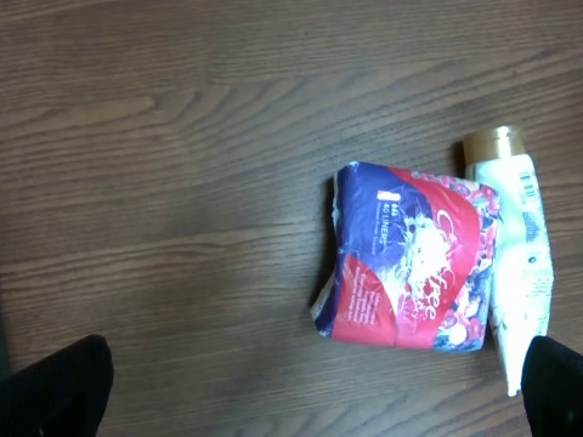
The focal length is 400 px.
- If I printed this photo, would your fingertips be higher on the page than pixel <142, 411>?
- Yes.
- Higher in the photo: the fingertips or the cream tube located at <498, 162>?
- The cream tube located at <498, 162>.
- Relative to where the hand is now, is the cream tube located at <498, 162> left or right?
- Right.
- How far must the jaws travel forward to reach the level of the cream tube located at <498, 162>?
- 230 mm.
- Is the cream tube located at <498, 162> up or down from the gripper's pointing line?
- Down.
